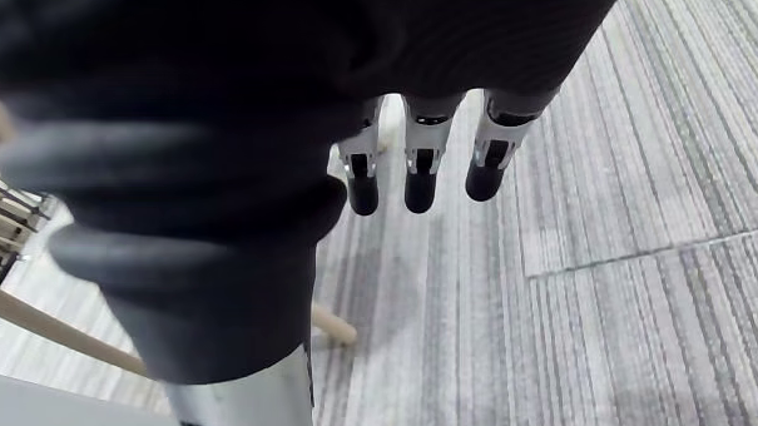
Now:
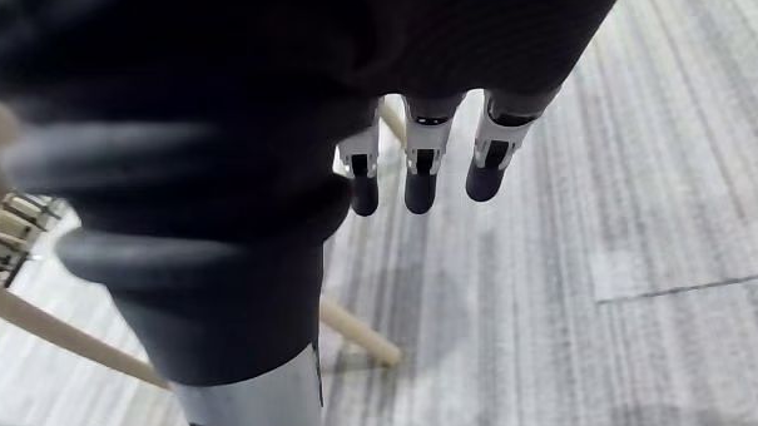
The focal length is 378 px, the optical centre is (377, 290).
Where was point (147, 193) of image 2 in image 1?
on the gripper
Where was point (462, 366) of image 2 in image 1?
[411, 342]
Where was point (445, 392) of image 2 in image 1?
[395, 367]
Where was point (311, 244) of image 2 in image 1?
on the gripper
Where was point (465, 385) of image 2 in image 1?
[412, 359]
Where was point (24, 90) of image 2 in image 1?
on the gripper
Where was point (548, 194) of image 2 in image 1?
hidden
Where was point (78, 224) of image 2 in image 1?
on the gripper
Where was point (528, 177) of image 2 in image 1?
hidden
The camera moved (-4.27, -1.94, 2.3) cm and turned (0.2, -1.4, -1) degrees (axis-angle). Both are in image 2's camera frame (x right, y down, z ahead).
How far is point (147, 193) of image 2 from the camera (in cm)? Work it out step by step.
In image 1: it moves with the camera, so can't triangulate
Estimated depth ~ 4.1 cm
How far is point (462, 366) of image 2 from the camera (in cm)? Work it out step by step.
In image 1: (411, 342)
Lens distortion: small
Corrected for the turn = (411, 342) rotated by (-0.2, 1.4, 1) degrees = (419, 344)
Shift in x = 419 - 462 = -43 px
Pixels from centre = 419 - 377 = 42 px
Depth = (focal length * move right - pixels from centre * move ahead) / shift = (378 * (-4.27) - 42 * 2.3) / (-43) = (-1614.06 - 96.6) / (-43) = -1710.66 / (-43) = 39.8 cm
